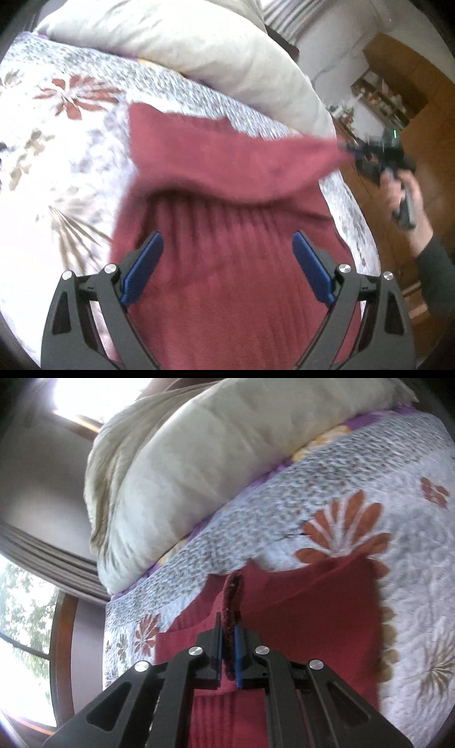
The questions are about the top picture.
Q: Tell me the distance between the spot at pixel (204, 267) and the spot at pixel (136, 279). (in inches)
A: 3.9 in
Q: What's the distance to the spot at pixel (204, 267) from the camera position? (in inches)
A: 6.3 in
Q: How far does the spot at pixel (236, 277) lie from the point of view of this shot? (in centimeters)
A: 17.5 cm
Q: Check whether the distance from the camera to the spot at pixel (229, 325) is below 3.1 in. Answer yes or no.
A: no
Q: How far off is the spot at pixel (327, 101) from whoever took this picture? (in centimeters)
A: 208.5 cm
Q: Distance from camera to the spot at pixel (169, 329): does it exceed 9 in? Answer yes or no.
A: no
